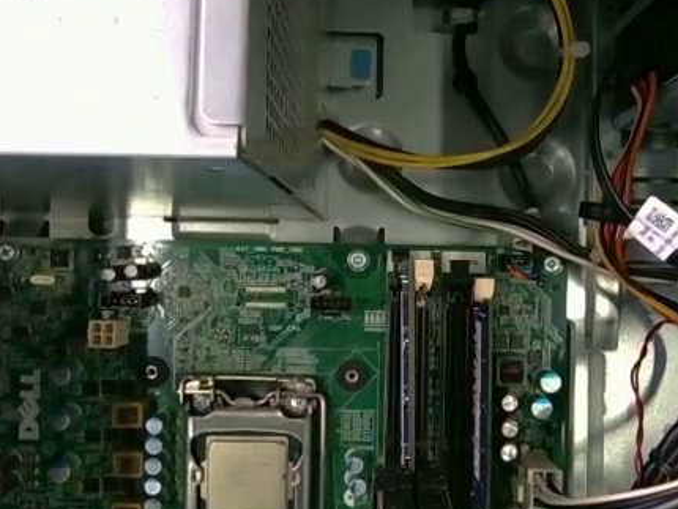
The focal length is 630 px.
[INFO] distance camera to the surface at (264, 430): 23.1 cm
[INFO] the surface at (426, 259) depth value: 22.5 cm
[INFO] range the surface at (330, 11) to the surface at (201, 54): 16.7 cm
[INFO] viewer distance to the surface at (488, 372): 21.9 cm
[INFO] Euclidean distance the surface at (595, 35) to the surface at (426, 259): 11.0 cm
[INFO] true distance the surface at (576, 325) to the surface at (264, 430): 12.4 cm
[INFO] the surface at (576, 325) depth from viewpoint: 23.6 cm
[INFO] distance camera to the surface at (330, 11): 24.6 cm
